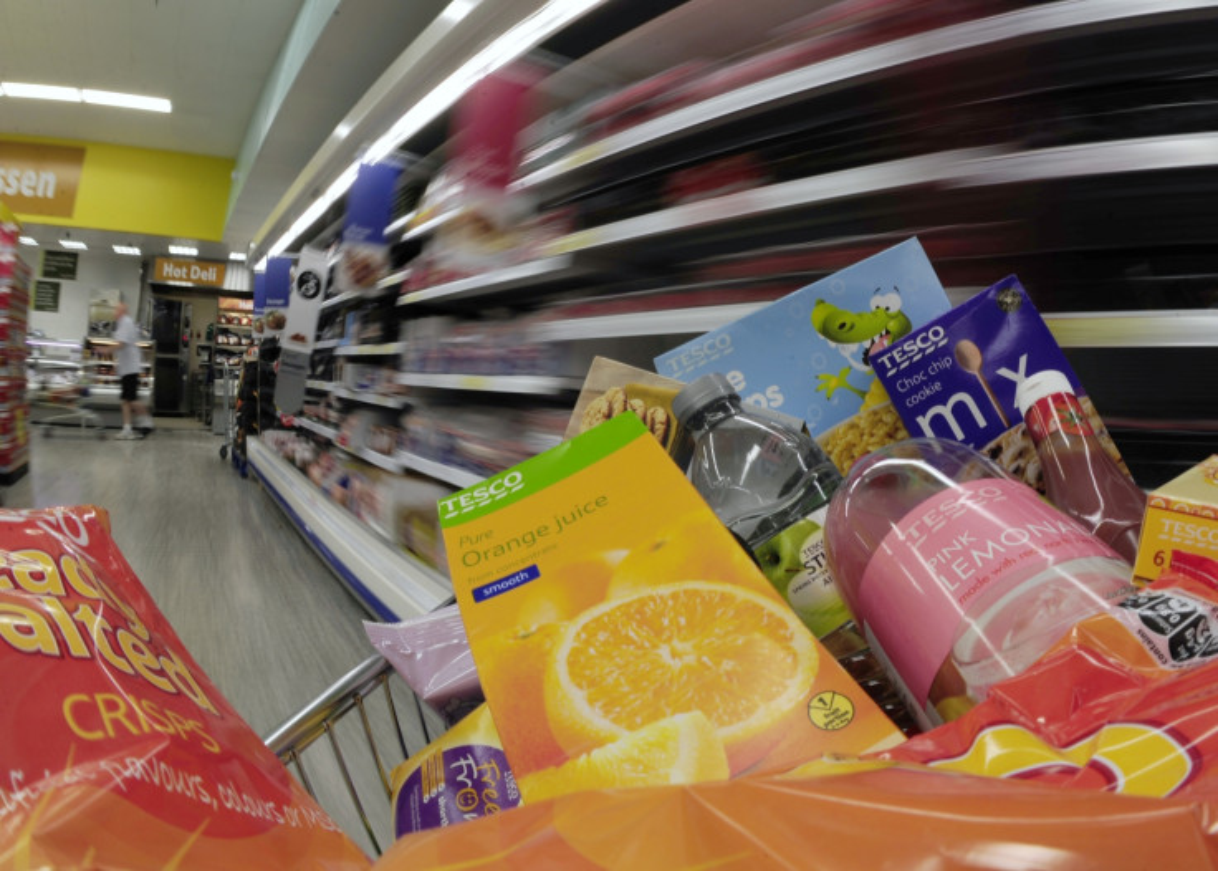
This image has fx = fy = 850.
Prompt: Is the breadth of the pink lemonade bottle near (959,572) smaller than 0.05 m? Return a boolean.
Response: False

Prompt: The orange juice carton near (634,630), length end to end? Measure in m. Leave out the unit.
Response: 0.202

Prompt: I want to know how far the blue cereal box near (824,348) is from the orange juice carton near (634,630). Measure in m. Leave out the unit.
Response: 0.287

